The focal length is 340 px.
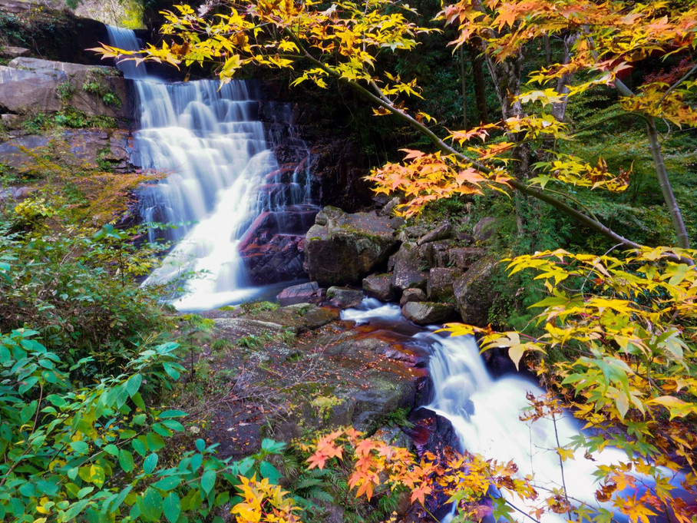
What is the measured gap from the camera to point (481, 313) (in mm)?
5904

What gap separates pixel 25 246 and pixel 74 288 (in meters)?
0.70

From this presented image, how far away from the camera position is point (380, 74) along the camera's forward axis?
13074 millimetres

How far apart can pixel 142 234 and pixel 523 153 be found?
927 cm

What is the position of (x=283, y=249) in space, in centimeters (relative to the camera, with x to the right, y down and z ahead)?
(-194, -34, 1027)

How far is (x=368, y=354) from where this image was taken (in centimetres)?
532

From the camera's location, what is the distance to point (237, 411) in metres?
3.42

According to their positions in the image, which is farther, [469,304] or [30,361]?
[469,304]

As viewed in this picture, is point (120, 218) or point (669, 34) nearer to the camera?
point (669, 34)

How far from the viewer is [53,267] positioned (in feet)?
9.48

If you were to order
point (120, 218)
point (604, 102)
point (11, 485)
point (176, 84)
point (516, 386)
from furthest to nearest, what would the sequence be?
point (176, 84) → point (604, 102) → point (120, 218) → point (516, 386) → point (11, 485)

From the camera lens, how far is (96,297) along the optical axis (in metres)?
2.90

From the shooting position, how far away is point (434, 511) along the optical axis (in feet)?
11.3

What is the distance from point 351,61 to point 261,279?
28.1 ft

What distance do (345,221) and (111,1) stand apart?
15.6 meters

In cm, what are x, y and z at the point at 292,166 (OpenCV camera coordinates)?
(-208, -353, 1262)

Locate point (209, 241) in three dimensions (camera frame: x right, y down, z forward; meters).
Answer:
(-4.06, -0.58, 10.04)

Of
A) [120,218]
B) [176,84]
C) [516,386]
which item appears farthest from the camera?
[176,84]

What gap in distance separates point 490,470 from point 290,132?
14033 mm

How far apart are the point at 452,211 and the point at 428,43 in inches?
268

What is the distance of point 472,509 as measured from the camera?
223 cm

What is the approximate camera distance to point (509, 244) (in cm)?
544

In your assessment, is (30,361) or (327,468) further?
(327,468)
